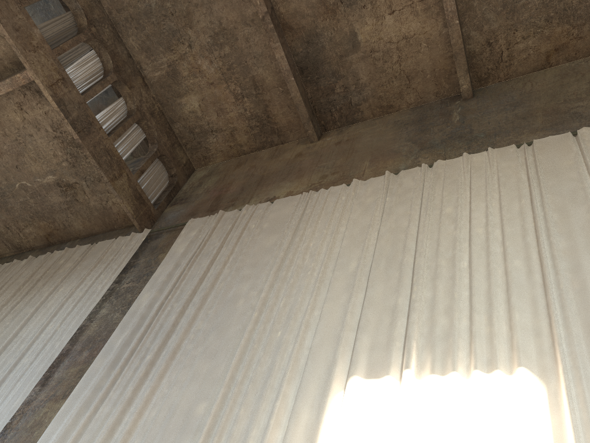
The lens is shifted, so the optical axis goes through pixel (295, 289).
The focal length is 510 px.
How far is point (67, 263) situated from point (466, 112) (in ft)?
28.0

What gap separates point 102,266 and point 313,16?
630 centimetres

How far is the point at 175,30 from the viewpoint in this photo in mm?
10456

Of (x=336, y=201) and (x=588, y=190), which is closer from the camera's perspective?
(x=588, y=190)

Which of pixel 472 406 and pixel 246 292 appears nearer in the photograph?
pixel 472 406

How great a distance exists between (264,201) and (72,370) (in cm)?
451

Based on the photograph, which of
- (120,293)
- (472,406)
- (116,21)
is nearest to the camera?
(472,406)

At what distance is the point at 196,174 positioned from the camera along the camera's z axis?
1239cm

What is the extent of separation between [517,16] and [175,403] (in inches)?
337

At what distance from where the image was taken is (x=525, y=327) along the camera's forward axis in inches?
192

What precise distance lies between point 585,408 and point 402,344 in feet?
5.94

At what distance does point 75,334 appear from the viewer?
340 inches

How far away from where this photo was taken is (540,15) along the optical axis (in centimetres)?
874

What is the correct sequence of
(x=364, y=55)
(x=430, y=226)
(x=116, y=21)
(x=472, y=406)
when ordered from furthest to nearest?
(x=116, y=21)
(x=364, y=55)
(x=430, y=226)
(x=472, y=406)

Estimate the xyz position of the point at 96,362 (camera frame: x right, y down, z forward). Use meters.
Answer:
(-2.89, 1.06, 7.38)

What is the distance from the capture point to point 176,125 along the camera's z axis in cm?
1196

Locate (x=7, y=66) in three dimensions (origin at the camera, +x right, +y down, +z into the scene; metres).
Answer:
(-5.36, -4.17, 9.43)

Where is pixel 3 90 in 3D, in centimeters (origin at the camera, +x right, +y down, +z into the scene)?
(-527, -361, 916)

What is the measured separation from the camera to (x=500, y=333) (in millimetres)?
4954

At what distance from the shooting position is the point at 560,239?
18.4 feet

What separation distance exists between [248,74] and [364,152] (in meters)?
3.21

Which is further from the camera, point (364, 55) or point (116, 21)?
point (116, 21)

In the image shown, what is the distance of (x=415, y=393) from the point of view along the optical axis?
4.84 metres
